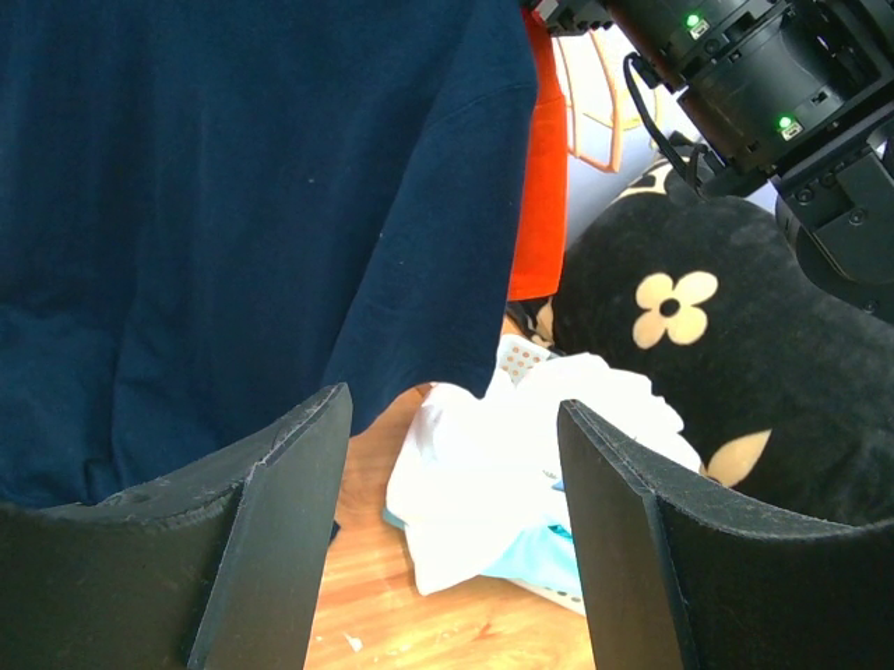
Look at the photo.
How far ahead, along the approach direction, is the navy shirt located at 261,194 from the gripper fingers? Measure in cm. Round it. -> 20
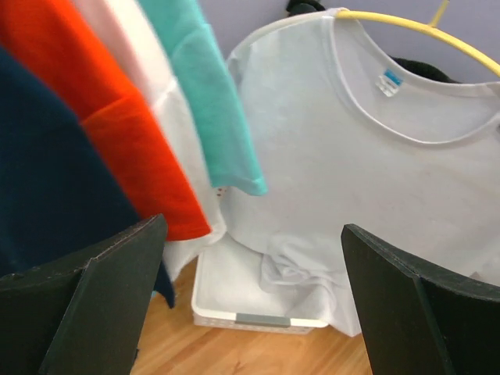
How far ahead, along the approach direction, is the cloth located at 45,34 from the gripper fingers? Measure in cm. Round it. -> 8
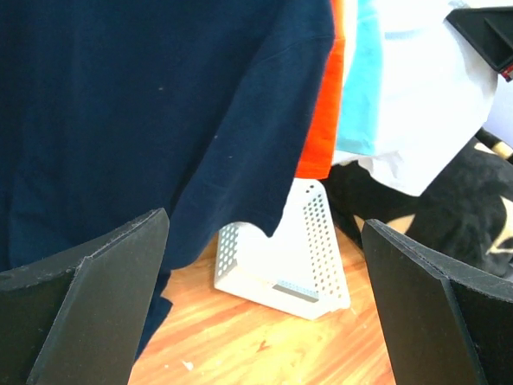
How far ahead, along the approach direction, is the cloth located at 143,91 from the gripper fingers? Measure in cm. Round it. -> 16
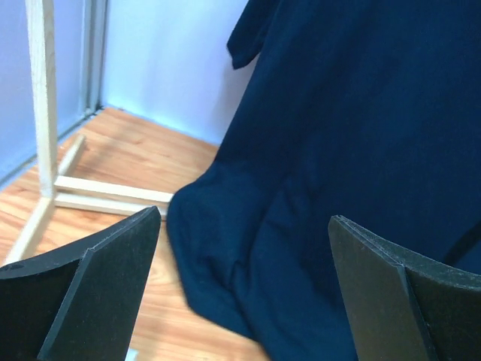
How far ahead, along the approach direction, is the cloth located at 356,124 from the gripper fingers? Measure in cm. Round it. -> 17
